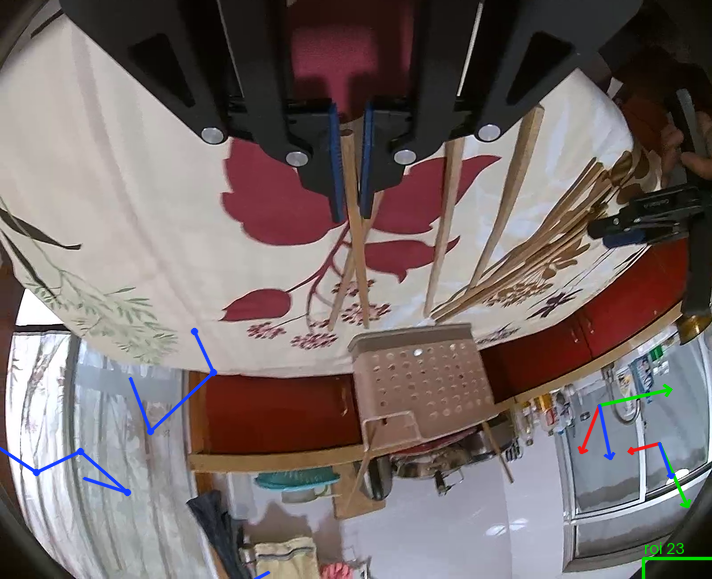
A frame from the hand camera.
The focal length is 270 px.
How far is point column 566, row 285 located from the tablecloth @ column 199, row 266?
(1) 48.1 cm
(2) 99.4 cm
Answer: 1
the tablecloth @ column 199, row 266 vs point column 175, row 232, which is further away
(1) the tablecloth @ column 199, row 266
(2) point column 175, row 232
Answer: 1
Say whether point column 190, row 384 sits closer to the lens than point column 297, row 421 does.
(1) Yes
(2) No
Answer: 2
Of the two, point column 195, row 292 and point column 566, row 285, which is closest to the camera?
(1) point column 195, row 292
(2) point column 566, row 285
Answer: 1
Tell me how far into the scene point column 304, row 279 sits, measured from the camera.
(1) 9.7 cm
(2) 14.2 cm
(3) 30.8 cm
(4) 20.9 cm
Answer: 4
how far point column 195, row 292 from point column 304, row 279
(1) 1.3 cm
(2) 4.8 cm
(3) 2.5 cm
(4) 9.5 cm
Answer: 4
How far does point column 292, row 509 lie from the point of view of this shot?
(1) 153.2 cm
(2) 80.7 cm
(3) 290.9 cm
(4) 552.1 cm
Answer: 2
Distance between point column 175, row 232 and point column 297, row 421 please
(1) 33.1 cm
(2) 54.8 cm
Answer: 2
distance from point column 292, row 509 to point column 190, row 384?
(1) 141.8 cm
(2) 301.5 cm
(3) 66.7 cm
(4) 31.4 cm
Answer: 3
